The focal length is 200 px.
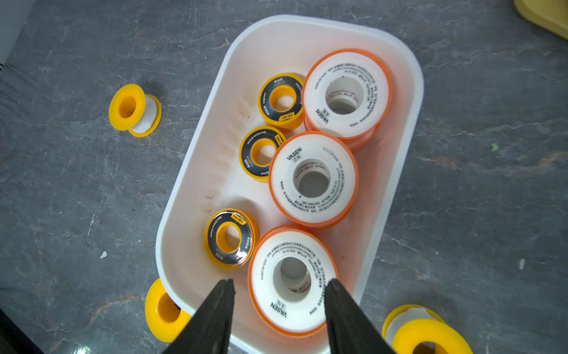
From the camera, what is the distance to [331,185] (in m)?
0.16

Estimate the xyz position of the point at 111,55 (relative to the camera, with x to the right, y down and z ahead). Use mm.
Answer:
(-253, -170, 302)

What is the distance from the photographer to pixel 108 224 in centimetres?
26.0

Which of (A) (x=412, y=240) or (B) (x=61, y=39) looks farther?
(B) (x=61, y=39)

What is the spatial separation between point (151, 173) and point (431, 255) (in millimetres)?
320

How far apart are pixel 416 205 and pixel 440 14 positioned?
0.19 metres

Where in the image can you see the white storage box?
[276,49]

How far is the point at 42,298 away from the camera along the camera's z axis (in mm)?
264

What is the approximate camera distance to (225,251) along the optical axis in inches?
7.87

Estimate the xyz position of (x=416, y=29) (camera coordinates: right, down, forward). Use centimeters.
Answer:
(14.9, -14.8, 21.4)

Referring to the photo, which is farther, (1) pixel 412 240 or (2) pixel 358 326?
(1) pixel 412 240

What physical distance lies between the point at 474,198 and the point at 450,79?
112 mm

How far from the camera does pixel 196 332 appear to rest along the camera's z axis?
0.06 metres

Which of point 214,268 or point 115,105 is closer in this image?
point 214,268

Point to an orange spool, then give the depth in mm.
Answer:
[291, 281], 167 mm

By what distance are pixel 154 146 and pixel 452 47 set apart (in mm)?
357

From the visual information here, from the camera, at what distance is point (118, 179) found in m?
0.27

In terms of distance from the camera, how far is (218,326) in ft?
0.25

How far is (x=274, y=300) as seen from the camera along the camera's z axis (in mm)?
154
